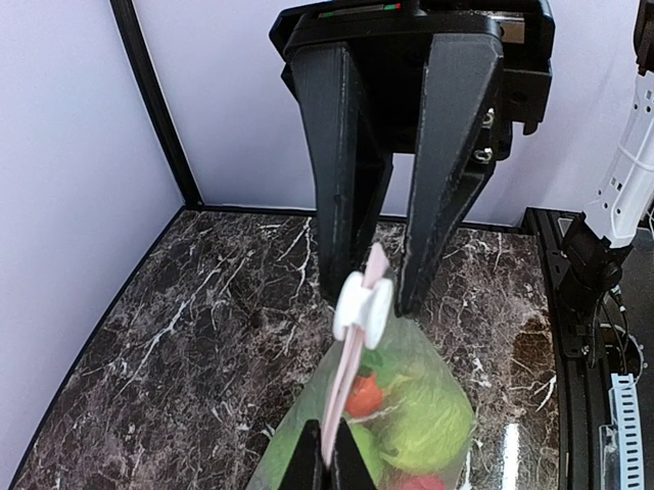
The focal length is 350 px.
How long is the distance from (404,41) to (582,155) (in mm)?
593

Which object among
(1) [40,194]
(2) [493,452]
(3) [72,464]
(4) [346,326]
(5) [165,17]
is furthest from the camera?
(5) [165,17]

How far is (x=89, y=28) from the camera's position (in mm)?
442

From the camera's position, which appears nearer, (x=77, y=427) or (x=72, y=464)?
(x=72, y=464)

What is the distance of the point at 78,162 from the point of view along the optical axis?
1.592 ft

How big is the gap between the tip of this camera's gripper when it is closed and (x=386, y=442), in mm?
119

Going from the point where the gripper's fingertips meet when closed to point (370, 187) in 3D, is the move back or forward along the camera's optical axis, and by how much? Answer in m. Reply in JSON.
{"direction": "forward", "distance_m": 0.037}

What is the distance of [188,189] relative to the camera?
2.491 feet

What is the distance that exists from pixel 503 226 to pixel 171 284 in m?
0.632

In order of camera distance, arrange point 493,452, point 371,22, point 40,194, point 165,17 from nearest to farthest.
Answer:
point 371,22, point 493,452, point 40,194, point 165,17

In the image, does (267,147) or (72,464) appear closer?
(72,464)

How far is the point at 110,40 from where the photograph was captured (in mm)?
494

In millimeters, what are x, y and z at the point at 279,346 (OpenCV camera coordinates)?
(-53, 135, 459)

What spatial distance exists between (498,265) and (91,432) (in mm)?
661

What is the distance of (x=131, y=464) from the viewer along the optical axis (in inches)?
13.63

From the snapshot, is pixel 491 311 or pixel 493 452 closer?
pixel 493 452

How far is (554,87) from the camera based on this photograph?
0.426 metres

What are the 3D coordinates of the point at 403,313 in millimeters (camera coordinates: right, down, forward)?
(22, 18, 90)

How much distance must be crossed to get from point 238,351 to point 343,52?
43.5 centimetres

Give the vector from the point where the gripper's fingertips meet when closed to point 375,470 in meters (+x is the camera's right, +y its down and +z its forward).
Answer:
(0.031, 0.078, 0.084)

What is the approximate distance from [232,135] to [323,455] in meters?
0.665

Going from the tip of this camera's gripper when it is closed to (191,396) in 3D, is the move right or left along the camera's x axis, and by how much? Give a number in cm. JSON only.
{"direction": "left", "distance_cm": 17.1}

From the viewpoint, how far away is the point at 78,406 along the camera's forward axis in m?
0.410

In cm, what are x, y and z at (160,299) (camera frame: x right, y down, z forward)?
(-26.7, 9.0, 55.0)

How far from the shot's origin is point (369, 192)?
12.8 cm

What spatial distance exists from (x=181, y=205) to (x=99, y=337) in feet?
1.205

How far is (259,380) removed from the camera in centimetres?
42.6
